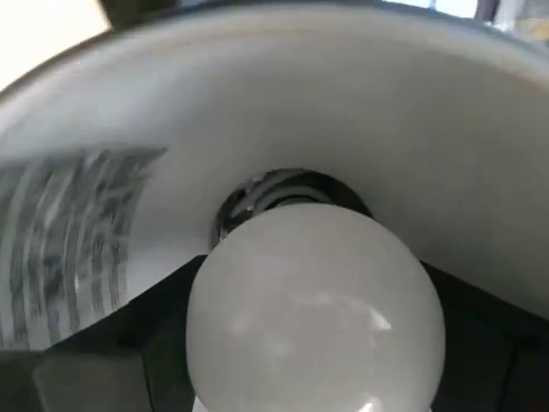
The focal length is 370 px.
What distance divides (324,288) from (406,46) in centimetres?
4.5

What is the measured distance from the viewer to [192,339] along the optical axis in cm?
7.1

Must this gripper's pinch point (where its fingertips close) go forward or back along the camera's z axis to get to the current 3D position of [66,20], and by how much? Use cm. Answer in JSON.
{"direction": "forward", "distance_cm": 4.6}

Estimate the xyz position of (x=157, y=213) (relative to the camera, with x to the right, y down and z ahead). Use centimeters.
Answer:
(-3.4, 0.2, 10.6)

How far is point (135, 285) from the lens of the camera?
112 mm

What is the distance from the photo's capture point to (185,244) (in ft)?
0.385

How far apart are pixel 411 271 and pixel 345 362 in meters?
0.021

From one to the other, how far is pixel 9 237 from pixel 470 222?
11.2cm

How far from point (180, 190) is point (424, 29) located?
7.3cm

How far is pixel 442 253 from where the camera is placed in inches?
4.37

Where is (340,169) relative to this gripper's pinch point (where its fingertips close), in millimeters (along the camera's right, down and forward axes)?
(10, -30, 1)

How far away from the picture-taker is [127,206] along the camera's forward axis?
9.8cm

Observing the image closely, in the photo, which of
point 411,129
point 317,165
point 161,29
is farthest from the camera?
point 317,165

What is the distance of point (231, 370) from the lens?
0.067 m

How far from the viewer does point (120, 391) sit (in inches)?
2.02

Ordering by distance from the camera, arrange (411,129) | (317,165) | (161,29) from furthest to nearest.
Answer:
(317,165) > (411,129) > (161,29)

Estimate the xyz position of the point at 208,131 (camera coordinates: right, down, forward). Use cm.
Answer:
(-1.6, -1.9, 9.2)

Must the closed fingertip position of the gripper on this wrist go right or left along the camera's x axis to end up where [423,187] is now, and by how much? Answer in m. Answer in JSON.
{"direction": "right", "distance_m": 0.032}

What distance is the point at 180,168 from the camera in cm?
9.9

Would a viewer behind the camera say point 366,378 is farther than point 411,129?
No

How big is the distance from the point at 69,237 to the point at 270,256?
0.176ft

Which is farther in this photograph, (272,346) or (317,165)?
(317,165)

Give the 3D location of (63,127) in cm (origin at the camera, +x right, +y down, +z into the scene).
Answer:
(-4.1, -1.5, 7.0)

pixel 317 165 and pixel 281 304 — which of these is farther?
pixel 317 165

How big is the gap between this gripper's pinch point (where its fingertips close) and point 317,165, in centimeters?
3.1

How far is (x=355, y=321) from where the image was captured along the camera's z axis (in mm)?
65

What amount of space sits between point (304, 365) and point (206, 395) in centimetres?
2.0
